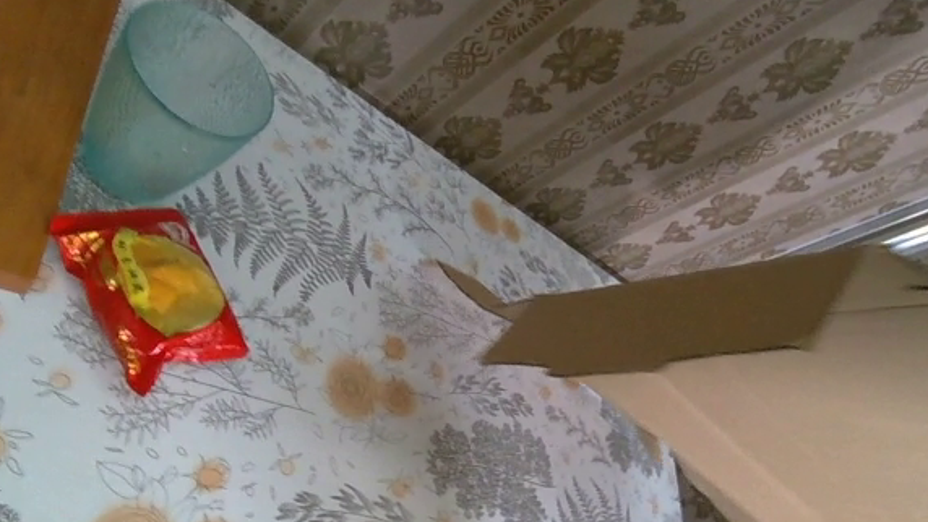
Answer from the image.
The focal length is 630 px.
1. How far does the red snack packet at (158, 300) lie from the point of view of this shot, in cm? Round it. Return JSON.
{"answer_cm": 33}
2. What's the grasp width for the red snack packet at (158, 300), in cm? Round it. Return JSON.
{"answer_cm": 7}
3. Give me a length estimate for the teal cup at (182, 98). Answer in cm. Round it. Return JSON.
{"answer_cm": 11}
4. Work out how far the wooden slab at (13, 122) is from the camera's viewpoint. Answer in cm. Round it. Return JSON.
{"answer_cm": 32}
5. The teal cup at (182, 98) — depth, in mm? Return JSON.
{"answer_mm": 323}
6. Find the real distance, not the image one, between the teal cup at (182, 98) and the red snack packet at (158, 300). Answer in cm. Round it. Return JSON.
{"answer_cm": 11}
